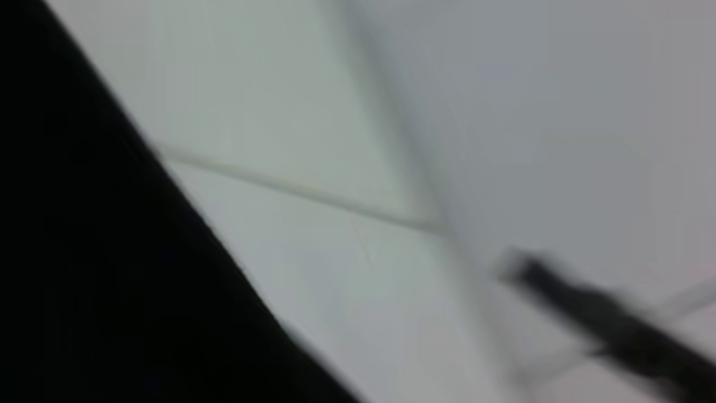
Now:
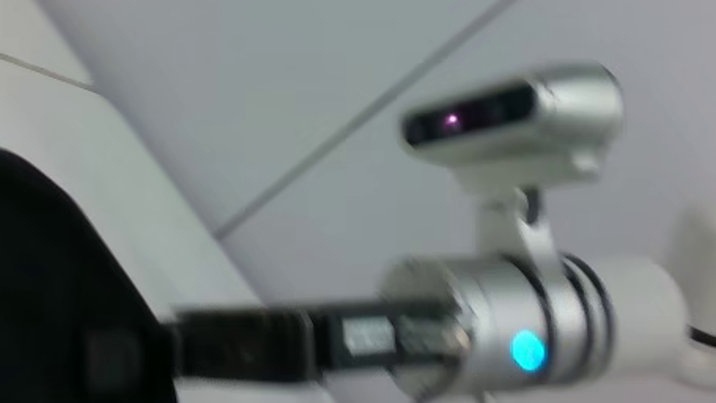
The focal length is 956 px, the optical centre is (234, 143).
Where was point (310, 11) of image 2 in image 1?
[609, 181]
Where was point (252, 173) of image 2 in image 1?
[524, 327]
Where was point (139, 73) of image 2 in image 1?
[426, 207]
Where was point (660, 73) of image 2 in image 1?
out of view
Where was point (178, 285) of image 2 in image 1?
out of view
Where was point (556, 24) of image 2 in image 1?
out of view
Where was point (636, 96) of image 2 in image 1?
out of view
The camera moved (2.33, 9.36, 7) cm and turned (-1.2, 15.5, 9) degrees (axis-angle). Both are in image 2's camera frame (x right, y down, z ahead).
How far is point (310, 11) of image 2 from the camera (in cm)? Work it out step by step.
Same point in image 1: (609, 181)
Lens distortion: small
Without the rotation = (609, 181) rotated by (1.2, -15.5, -9) degrees = (334, 123)
Disparity in y = 123 − 11 = 112 px
Pixels from centre = 123 − 143 = -20 px
Depth = (focal length × move down − pixels from centre × move ahead) / disparity = (956 × 9.36 − (-20) × 7) / 112 = (8948.16 − (-140)) / 112 = 9088.16 / 112 = 81.1 cm
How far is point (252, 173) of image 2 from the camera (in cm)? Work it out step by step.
Same point in image 1: (524, 327)
Lens distortion: small
Without the rotation = (524, 327) rotated by (1.2, -15.5, -9) degrees = (280, 273)
Disparity in y = 273 − 173 = 100 px
Pixels from centre = 273 − 143 = 130 px
Depth = (focal length × move down − pixels from centre × move ahead) / disparity = (956 × 9.36 − 130 × 7) / 100 = (8948.16 − 910) / 100 = 8038.16 / 100 = 80.4 cm
